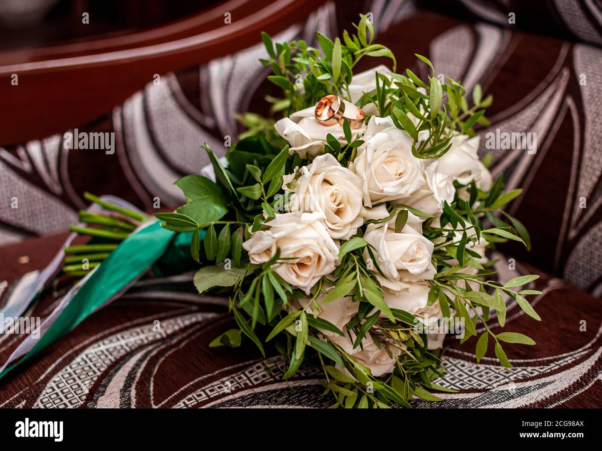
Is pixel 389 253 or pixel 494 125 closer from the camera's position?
pixel 389 253

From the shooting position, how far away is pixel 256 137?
1.81 feet

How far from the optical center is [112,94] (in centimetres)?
92

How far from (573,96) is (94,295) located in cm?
66

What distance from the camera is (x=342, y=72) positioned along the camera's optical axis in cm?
53

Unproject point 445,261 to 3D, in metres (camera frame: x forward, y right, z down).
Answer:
(0.53, 0.14, 0.04)

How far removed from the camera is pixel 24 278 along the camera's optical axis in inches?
27.6

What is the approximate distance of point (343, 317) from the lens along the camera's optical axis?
47 centimetres

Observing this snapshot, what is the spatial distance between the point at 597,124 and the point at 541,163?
0.08 meters

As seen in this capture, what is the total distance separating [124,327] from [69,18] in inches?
60.8

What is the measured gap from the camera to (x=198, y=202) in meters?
0.50

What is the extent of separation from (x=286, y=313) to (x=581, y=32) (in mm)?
586

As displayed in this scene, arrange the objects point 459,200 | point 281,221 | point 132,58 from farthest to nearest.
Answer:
point 132,58 → point 459,200 → point 281,221

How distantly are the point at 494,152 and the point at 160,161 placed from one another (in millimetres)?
516

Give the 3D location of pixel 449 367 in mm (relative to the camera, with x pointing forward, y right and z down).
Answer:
(569, 154, 147)

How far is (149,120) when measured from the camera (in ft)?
2.84

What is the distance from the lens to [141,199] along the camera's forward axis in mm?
905

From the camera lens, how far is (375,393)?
49 centimetres

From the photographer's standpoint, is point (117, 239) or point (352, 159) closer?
point (352, 159)

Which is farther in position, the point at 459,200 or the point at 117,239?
the point at 117,239

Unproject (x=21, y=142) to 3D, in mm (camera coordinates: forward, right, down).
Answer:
(915, -468, -140)

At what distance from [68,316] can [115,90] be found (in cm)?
46

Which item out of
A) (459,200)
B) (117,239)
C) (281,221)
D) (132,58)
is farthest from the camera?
(132,58)
